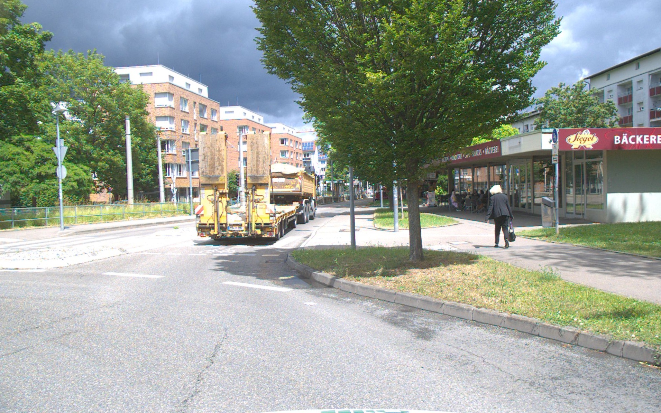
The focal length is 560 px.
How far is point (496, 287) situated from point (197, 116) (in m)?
73.7

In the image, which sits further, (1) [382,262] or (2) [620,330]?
(1) [382,262]

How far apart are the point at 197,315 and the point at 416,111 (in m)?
4.96

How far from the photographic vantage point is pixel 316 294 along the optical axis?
941 centimetres

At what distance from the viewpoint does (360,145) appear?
9924mm

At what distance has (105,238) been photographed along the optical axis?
21.9 meters

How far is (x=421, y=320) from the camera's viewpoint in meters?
7.25

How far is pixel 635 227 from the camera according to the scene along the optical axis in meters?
17.1

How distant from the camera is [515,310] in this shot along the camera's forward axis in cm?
690

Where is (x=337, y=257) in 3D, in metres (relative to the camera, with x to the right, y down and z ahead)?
(0.16, 1.07, 12.36)

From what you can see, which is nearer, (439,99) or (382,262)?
(439,99)

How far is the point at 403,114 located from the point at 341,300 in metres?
3.82

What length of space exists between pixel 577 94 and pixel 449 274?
60818 mm

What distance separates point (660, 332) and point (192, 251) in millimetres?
13536

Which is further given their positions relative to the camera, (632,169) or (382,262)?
(632,169)

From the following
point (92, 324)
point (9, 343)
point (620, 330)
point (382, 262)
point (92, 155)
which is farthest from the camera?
point (92, 155)

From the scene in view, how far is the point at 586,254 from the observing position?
12.1 m

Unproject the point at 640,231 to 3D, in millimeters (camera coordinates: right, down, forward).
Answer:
(8612, 658, 15443)

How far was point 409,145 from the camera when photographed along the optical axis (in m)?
9.67

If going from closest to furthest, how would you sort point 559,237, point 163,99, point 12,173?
point 559,237 → point 12,173 → point 163,99

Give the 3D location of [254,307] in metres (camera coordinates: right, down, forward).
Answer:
(-1.14, 1.44, 8.40)

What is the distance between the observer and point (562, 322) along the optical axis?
6.24 m

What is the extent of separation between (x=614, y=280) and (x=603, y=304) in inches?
85.9
